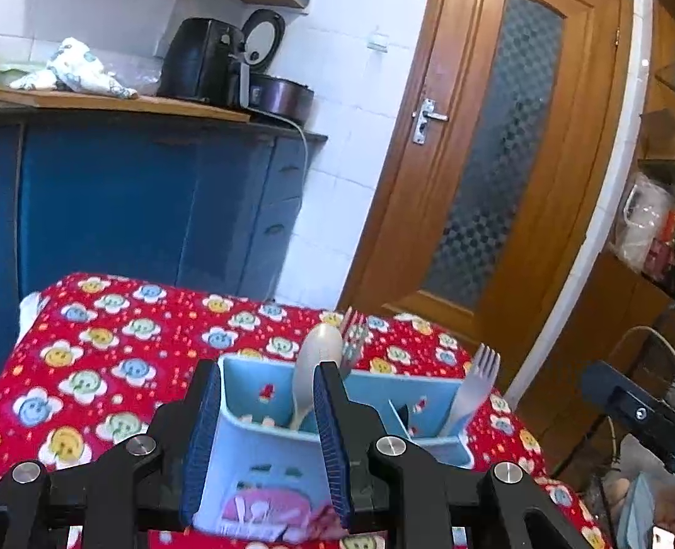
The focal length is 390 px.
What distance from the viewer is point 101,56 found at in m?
0.89

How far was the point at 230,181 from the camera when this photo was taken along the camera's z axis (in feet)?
3.35

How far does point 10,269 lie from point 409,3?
1.59 metres

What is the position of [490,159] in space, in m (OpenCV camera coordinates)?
(0.598, -0.429, 1.366)

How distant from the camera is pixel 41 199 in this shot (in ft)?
1.52

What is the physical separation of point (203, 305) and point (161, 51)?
115.3 cm

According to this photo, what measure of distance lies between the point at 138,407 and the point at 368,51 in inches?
59.88

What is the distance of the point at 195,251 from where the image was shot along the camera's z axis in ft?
3.24

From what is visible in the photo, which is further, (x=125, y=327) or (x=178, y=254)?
(x=178, y=254)

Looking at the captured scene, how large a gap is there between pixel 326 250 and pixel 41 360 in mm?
1422

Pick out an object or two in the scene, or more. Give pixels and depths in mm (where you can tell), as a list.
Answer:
- red flowered tablecloth (102, 369): 295 mm
- wooden door (499, 134): 1331 mm
- spoon (311, 360)
- light-blue utensil holder (254, 463): 185 mm

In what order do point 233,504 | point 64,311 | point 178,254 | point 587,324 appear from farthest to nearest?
1. point 587,324
2. point 178,254
3. point 64,311
4. point 233,504

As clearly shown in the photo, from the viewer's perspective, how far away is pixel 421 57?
4.318 ft

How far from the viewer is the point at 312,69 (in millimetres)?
1460

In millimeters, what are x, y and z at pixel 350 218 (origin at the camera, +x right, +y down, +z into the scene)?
(54, -228, 1598)

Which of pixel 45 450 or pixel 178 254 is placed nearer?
pixel 45 450

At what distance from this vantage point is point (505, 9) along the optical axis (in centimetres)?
116.5

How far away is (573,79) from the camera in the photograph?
3.875 feet
